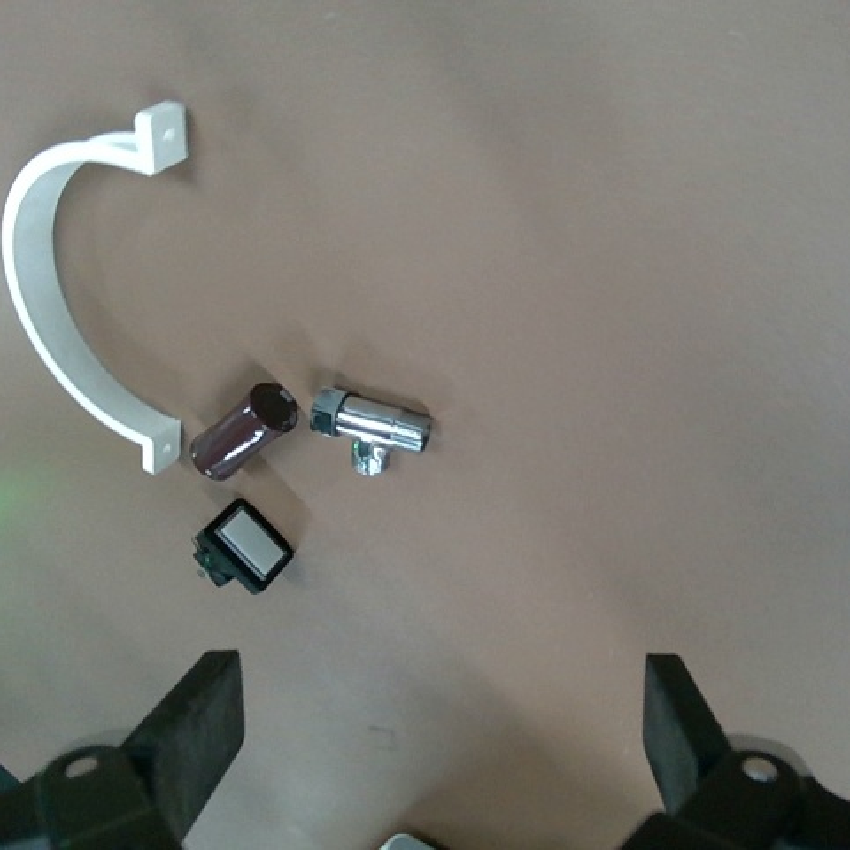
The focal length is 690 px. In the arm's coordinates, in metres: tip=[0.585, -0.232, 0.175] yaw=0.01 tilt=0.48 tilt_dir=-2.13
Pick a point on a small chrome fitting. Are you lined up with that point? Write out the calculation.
Small chrome fitting: pixel (370, 424)
Where the gripper would land: (567, 387)
Error right in the image: about -0.093 m
Error up in the image: about -0.021 m
Image right, in the arm's axes = (cos(yaw), sin(yaw)) = (cos(0.01), sin(0.01)) = (1.000, 0.010)
Image up, in the arm's axes = (-sin(yaw), cos(yaw)) = (-0.010, 1.000)
Move = error right * image right + error up * image up = -0.093 * (1.000, 0.010) + (-0.021) * (-0.010, 1.000) = (-0.093, -0.022) m
Target = tip + move = (0.585, -0.232) + (-0.093, -0.022) = (0.492, -0.254) m
Length of the move = sqrt((-0.093)^2 + (-0.022)^2) = 0.096 m
Lined up (within 0.02 m)? 0.096 >= 0.02, so no
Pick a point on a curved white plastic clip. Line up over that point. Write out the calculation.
Curved white plastic clip: pixel (57, 293)
Where the gripper would land: (567, 387)
Error right in the image: about -0.283 m
Error up in the image: about 0.029 m
Image right, in the arm's axes = (cos(yaw), sin(yaw)) = (cos(0.01), sin(0.01)) = (1.000, 0.010)
Image up, in the arm's axes = (-sin(yaw), cos(yaw)) = (-0.010, 1.000)
Move = error right * image right + error up * image up = -0.283 * (1.000, 0.010) + 0.029 * (-0.010, 1.000) = (-0.283, 0.026) m
Target = tip + move = (0.585, -0.232) + (-0.283, 0.026) = (0.302, -0.206) m
Length of the move = sqrt((-0.283)^2 + 0.026^2) = 0.284 m
Lined up to begin with (within 0.02 m)? 0.284 >= 0.02, so no
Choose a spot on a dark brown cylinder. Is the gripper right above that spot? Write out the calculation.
Dark brown cylinder: pixel (245, 431)
Where the gripper would land: (567, 387)
Error right in the image: about -0.160 m
Error up in the image: about -0.029 m
Image right, in the arm's axes = (cos(yaw), sin(yaw)) = (cos(0.01), sin(0.01)) = (1.000, 0.010)
Image up, in the arm's axes = (-sin(yaw), cos(yaw)) = (-0.010, 1.000)
Move = error right * image right + error up * image up = -0.160 * (1.000, 0.010) + (-0.029) * (-0.010, 1.000) = (-0.160, -0.031) m
Target = tip + move = (0.585, -0.232) + (-0.160, -0.031) = (0.425, -0.263) m
Length of the move = sqrt((-0.160)^2 + (-0.031)^2) = 0.163 m
Lined up (within 0.02 m)? 0.163 >= 0.02, so no
